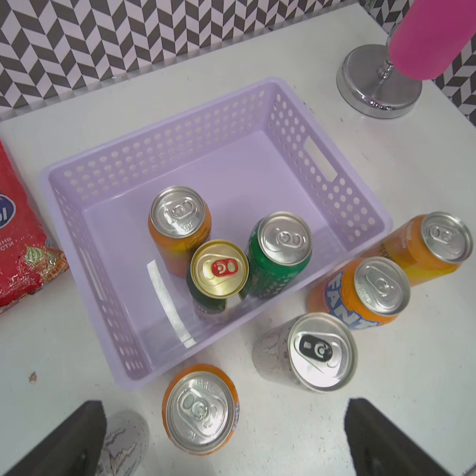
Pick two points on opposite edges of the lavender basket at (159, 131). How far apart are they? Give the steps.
Real span ≈ 35.3 cm
Edges: (78, 286), (326, 136)
Apparent span = √((326 - 78)² + (286 - 136)²) = 290 px
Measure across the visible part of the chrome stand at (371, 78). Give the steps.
Real span ≈ 15.1 cm
Edges: (348, 53), (404, 114)
Apparent span = √((404 - 348)² + (114 - 53)²) = 83 px
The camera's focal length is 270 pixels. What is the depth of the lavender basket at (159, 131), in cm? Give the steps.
Distance from the camera = focal length · real span / apparent span = 270 · 35.3 / 290 = 32.9 cm
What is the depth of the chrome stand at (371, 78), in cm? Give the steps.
Distance from the camera = focal length · real span / apparent span = 270 · 15.1 / 83 = 49.1 cm
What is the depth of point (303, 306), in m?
0.360
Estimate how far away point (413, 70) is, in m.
0.361
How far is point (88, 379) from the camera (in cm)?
31.7
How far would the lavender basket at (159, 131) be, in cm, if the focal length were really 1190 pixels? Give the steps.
Distance from the camera = focal length · real span / apparent span = 1190 · 35.3 / 290 = 144.9 cm
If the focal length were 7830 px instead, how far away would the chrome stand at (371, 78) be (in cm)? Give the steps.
Distance from the camera = focal length · real span / apparent span = 7830 · 15.1 / 83 = 1424.5 cm
